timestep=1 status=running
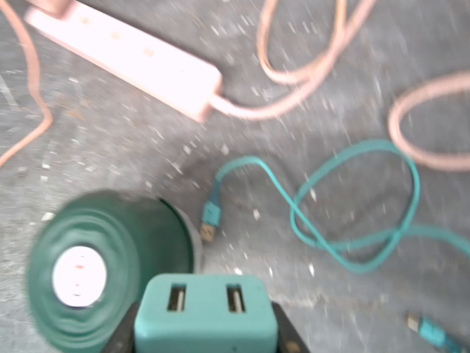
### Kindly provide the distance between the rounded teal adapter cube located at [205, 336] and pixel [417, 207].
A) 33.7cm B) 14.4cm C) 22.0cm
C)

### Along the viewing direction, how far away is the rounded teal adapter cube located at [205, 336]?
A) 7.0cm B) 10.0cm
A)

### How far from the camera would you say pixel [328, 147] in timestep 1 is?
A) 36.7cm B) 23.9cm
B)

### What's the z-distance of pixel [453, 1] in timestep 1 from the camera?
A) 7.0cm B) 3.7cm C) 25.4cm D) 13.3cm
C)

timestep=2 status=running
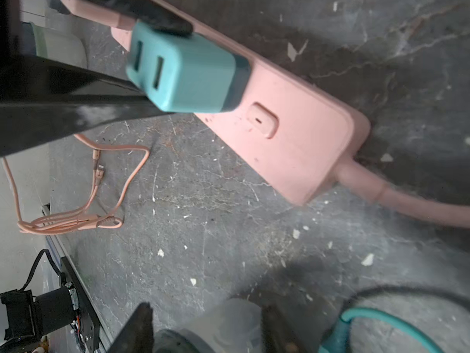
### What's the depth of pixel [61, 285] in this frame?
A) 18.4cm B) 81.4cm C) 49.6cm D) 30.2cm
C)

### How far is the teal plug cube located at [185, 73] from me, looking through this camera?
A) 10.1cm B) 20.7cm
A)

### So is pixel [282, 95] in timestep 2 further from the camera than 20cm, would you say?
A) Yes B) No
B)

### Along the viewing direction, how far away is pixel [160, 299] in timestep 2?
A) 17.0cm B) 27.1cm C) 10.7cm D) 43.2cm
B)

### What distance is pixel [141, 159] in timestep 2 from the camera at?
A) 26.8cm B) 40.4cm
A)

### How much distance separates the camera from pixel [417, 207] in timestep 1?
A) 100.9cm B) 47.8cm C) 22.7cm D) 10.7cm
C)

